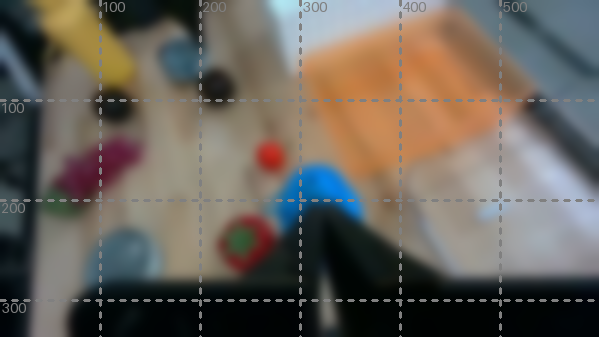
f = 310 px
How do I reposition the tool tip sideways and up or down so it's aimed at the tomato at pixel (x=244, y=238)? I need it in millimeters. left by 70 / down by 137
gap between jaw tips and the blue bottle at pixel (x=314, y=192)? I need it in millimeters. 98
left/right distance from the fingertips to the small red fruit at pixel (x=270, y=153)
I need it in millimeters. left by 49
